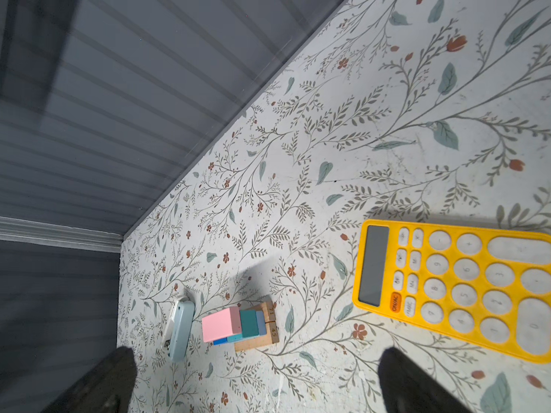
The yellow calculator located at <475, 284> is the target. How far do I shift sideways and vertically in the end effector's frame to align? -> Right: 17.5 cm / down: 4.6 cm
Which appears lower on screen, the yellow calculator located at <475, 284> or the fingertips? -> The fingertips
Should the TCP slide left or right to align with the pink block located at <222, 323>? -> Left
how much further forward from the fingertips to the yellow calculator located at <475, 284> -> 9.2 cm
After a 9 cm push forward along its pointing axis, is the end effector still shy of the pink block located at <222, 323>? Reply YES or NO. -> YES
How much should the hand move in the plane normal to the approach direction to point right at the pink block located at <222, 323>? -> Left: 4.1 cm / down: 15.7 cm
